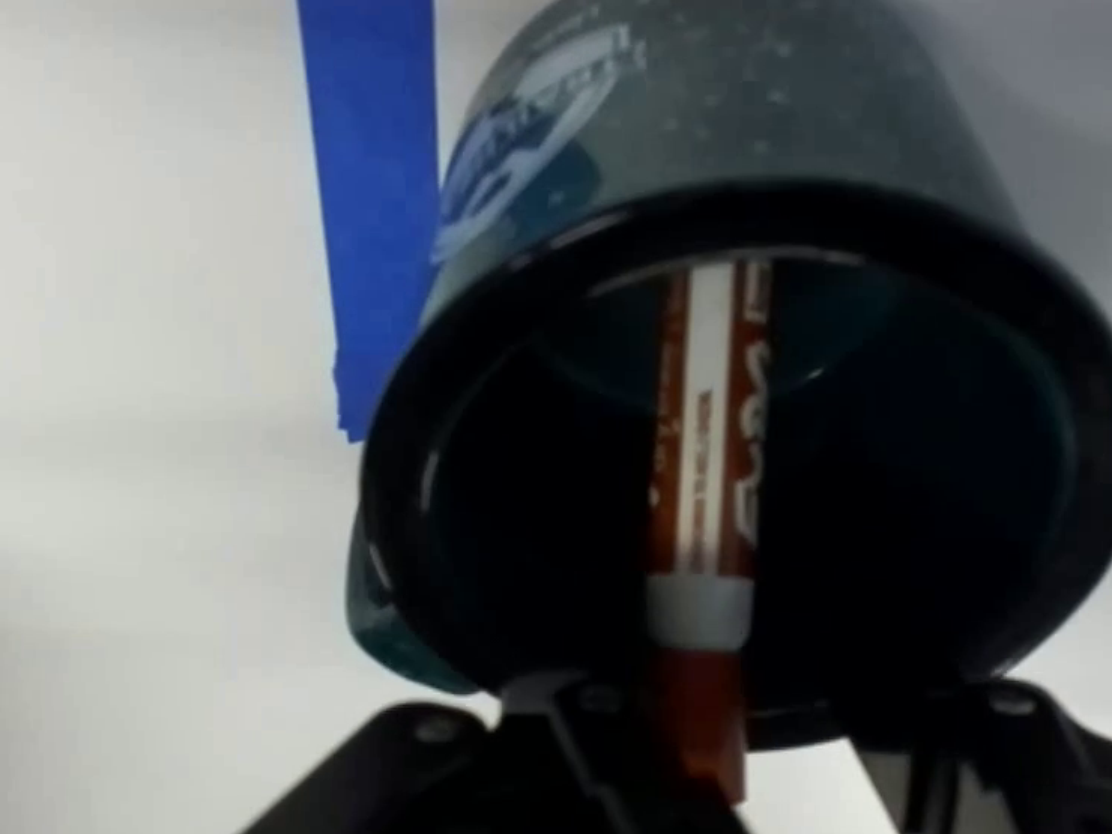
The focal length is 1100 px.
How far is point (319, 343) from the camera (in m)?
0.243
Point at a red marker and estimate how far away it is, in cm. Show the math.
Pixel: (702, 504)
Edge pixels: (650, 525), (757, 531)
Span in the image = √((757 − 650)² + (531 − 525)²) = 107 px
Real span ≈ 1.6 cm
Distance from the camera = focal length × real span ÷ span in the image = 1100 × 1.6 ÷ 107 = 16.4 cm
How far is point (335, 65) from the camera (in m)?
0.200
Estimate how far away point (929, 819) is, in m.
0.135
